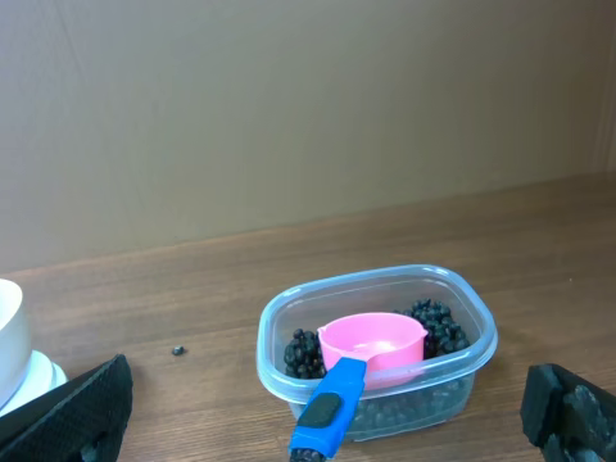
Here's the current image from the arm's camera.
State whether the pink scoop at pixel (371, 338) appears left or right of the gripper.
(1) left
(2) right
2
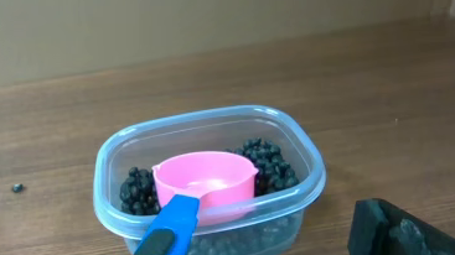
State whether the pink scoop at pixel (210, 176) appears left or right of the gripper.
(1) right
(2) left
1
